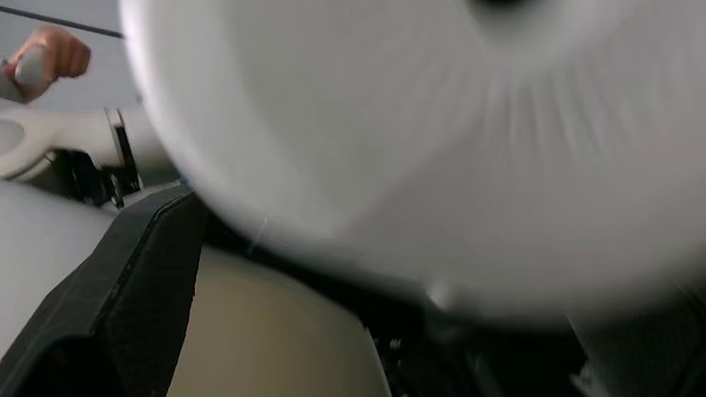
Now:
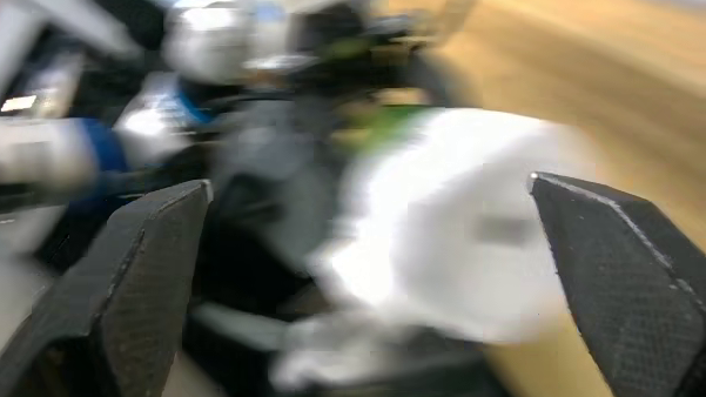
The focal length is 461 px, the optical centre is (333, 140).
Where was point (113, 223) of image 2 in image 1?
on the gripper
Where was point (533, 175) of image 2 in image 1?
moved
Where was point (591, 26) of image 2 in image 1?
out of view
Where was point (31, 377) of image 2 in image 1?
on the gripper
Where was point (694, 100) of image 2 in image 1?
out of view
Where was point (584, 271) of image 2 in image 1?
on the gripper
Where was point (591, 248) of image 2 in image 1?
on the gripper
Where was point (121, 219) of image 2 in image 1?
on the gripper
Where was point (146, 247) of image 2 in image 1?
on the gripper
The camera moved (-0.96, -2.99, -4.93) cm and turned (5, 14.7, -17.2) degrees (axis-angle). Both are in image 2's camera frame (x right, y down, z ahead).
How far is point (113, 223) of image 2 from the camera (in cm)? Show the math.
Same point in image 1: it moves with the camera, so can't triangulate
Estimated depth ≈ 7.8 cm
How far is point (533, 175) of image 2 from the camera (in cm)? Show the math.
Same point in image 1: it moved, so can't triangulate
Estimated depth ≈ 10.4 cm
